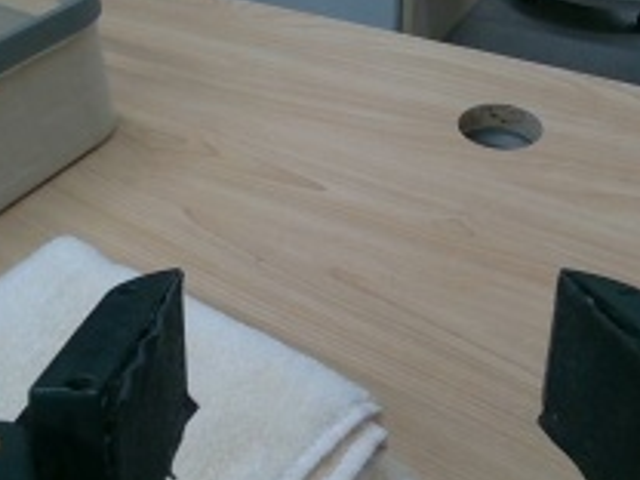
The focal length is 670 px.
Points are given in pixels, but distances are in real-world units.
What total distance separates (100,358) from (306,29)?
0.472 metres

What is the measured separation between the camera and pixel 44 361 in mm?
212

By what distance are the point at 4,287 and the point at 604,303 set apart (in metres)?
0.208

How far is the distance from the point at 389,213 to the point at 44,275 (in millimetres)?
176

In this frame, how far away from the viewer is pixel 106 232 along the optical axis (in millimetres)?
344

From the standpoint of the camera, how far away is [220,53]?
1.599ft

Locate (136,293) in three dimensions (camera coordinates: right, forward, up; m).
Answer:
(-0.025, 0.092, -0.008)

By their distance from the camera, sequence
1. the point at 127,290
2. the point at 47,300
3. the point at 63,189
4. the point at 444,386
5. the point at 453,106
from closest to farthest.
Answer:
the point at 127,290 → the point at 47,300 → the point at 444,386 → the point at 63,189 → the point at 453,106

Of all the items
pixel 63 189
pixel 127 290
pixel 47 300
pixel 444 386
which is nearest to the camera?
pixel 127 290

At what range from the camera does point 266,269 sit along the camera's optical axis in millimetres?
319

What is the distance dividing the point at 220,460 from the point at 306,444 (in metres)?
0.026

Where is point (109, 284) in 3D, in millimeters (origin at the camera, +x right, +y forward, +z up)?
(-74, 232, -16)

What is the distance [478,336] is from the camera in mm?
283

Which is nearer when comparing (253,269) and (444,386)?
(444,386)

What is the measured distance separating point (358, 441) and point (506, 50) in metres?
1.651

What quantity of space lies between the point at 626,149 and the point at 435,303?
16.6 cm

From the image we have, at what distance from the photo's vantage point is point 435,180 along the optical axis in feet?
1.199

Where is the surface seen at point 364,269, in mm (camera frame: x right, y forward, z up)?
(21, 316, -14)

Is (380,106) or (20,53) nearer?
(20,53)

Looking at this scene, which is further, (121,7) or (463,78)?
(121,7)

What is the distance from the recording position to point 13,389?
20.4 centimetres

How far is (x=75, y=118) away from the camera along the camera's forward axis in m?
0.374

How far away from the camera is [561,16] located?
1807mm
